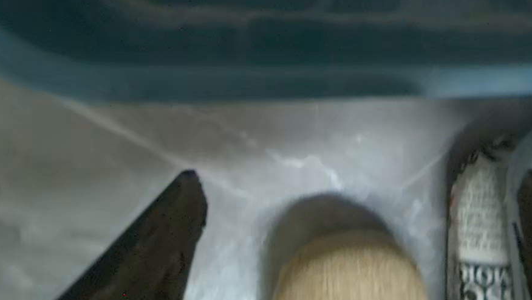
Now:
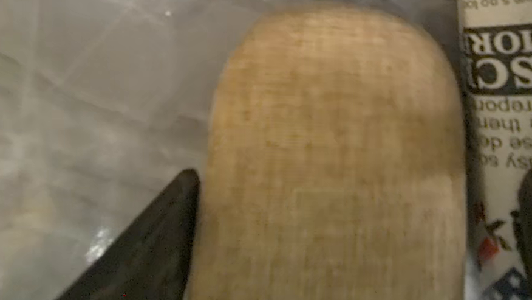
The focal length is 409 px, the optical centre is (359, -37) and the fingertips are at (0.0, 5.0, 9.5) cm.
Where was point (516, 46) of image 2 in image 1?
[489, 279]
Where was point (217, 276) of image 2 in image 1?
out of view
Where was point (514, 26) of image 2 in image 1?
[489, 265]
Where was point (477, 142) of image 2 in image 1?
out of view
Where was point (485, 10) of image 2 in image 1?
[472, 250]
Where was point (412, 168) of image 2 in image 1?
out of view
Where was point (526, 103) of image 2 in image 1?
out of view
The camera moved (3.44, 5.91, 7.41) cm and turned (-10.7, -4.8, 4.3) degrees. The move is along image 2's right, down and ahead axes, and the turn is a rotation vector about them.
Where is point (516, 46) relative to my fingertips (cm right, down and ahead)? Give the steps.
In image 1: (489, 279)
Lens distortion: small, but non-square pixels can throw off triangulation
Depth: about 9.2 cm
Right of the camera: about 3.5 cm
Down from the camera: about 1.7 cm
From the fingertips = (right, down, depth) - fingertips = (3.5, 1.7, 9.2) - (0.0, 5.0, 9.5) = (3.5, -3.3, -0.3) cm
Would closing now pinch that exact spot? no
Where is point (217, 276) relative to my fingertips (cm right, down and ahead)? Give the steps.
In image 1: out of view, so can't triangulate
Depth: about 7.9 cm
Right of the camera: about -2.7 cm
Down from the camera: about 5.6 cm
From the fingertips = (right, down, depth) - fingertips = (-2.7, 5.6, 7.9) - (0.0, 5.0, 9.5) = (-2.7, 0.6, -1.6) cm
Would closing now pinch that exact spot? maybe
